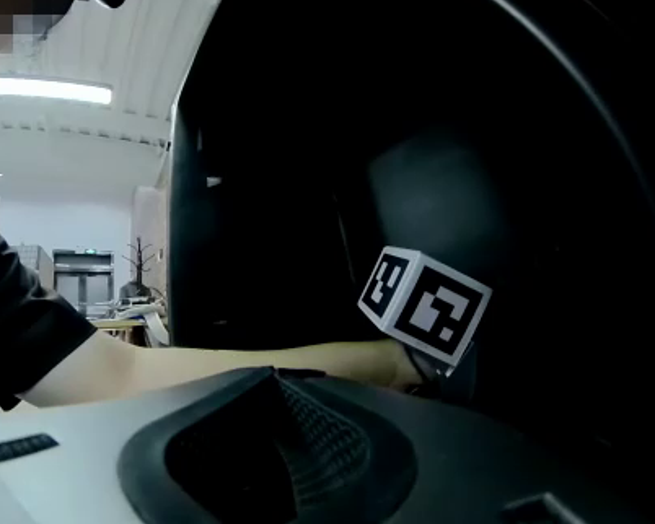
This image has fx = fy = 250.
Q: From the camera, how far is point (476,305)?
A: 0.168 m
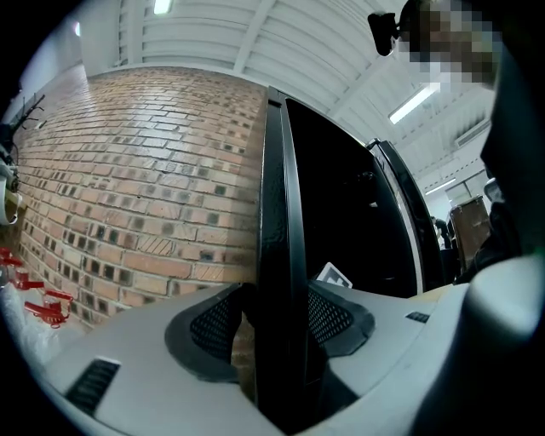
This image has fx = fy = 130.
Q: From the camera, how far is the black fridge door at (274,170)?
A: 0.108 m
